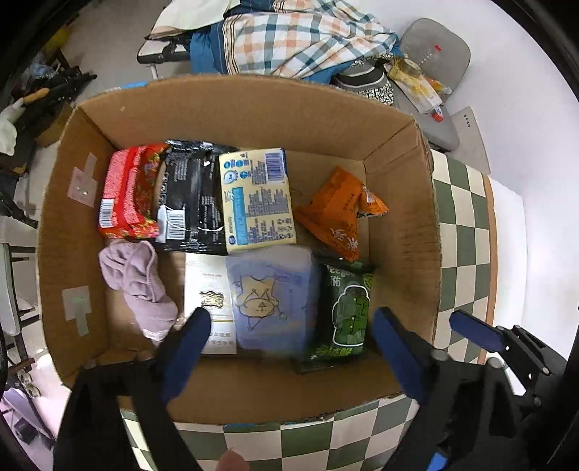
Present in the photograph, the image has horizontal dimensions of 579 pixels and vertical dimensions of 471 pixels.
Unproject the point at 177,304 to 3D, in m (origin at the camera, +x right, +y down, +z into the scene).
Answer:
(-0.118, 0.059, 0.202)

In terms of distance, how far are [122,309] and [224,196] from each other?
0.17 meters

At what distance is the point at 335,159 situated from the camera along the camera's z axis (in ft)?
0.83

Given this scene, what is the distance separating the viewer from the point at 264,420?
113 mm

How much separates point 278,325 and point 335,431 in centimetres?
22.6

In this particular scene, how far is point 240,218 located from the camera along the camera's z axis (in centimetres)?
18.5

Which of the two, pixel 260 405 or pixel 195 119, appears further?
pixel 195 119

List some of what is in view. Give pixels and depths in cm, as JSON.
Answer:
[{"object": "box", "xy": [253, 109], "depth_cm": 16.6}, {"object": "blue pack", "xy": [271, 300], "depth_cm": 19.8}]

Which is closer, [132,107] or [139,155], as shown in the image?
[132,107]

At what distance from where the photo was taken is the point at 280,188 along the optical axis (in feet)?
0.62

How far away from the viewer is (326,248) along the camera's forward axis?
0.24 meters

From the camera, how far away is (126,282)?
0.15 metres

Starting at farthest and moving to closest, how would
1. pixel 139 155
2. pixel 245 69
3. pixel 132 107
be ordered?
pixel 245 69 > pixel 139 155 > pixel 132 107

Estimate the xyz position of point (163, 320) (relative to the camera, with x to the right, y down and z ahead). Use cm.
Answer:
(-11.3, 6.5, 16.4)

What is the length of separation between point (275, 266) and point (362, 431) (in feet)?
1.04

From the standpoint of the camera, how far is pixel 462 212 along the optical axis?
319 millimetres

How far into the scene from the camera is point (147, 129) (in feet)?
0.54

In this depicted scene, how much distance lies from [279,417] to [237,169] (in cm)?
20.1
